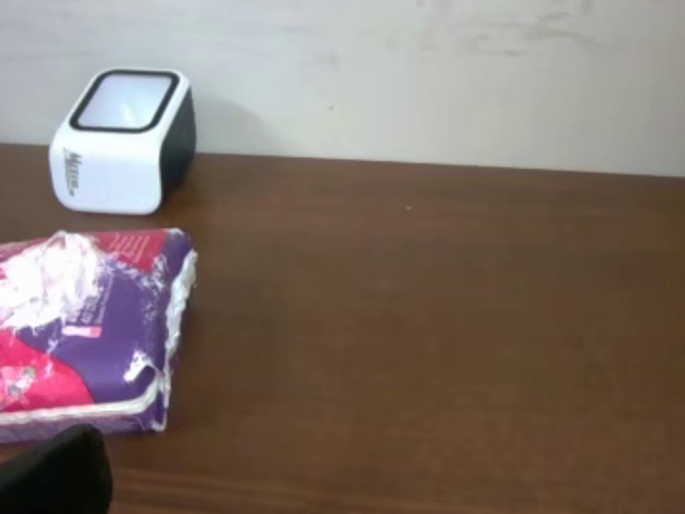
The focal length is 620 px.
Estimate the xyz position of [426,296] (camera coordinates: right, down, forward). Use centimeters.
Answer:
(5.9, 2.7, 42.8)

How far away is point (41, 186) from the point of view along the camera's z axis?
587mm

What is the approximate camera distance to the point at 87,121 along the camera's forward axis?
0.54 metres

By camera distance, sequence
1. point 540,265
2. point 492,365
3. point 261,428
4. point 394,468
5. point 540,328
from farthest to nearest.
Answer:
point 540,265, point 540,328, point 492,365, point 261,428, point 394,468

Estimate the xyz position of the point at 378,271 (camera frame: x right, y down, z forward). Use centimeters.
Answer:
(2.8, 1.0, 45.6)

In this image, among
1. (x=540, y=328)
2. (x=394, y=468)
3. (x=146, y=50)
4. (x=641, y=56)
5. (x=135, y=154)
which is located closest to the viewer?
(x=394, y=468)

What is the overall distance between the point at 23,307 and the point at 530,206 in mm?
399

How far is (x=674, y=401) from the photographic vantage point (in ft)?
1.10

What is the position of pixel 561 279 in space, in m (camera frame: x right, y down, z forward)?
(0.160, 0.016, 0.442)

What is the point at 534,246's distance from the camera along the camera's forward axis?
0.48 m

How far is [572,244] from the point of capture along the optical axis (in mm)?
486

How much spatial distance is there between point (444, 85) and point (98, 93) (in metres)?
0.31

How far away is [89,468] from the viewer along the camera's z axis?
0.10 m

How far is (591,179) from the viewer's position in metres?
0.59

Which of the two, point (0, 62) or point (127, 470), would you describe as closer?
point (127, 470)

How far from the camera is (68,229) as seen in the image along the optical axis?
0.52 meters

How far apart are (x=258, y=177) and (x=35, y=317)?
0.31 m

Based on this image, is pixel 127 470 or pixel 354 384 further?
pixel 354 384

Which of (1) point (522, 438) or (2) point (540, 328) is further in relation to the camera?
(2) point (540, 328)

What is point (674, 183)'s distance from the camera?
58.5 cm

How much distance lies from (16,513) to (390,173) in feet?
1.78

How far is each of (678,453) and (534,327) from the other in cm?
11.7

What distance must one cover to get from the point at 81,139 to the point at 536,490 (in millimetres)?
428
